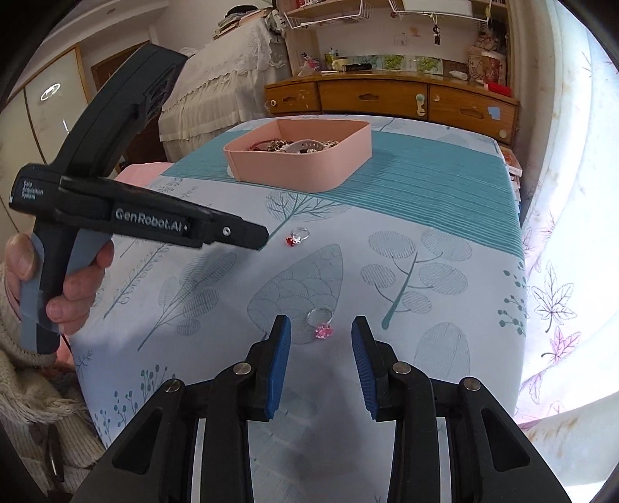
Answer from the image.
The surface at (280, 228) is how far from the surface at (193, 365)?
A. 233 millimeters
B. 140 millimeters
B.
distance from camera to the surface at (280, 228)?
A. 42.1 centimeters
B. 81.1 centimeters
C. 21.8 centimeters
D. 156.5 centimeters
C.
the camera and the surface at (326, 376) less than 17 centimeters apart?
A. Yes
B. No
A.
